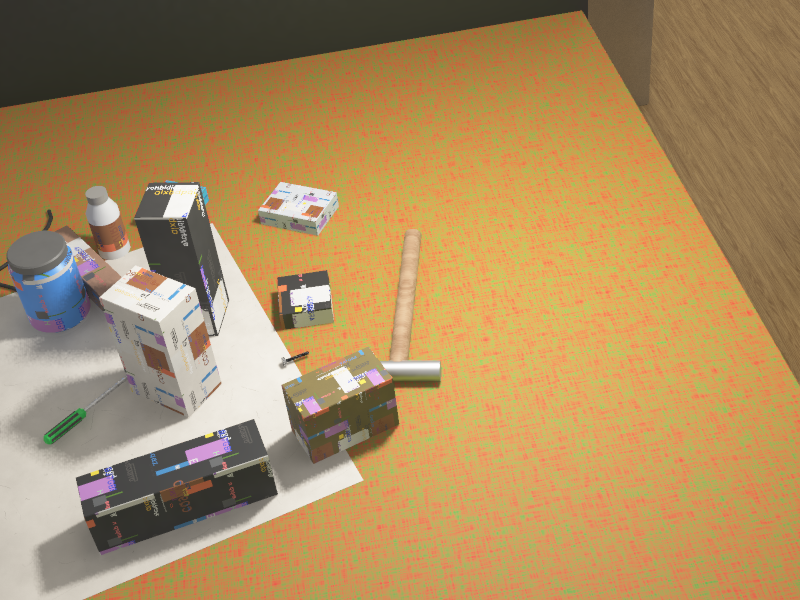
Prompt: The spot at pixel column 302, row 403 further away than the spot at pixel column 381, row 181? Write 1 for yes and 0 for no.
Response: 0

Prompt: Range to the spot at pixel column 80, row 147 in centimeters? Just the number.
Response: 201

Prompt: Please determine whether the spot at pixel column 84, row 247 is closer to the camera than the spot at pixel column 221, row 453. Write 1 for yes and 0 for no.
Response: 0

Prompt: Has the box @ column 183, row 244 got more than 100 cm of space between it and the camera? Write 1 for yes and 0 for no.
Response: 1

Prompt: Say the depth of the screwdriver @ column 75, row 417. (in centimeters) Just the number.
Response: 153

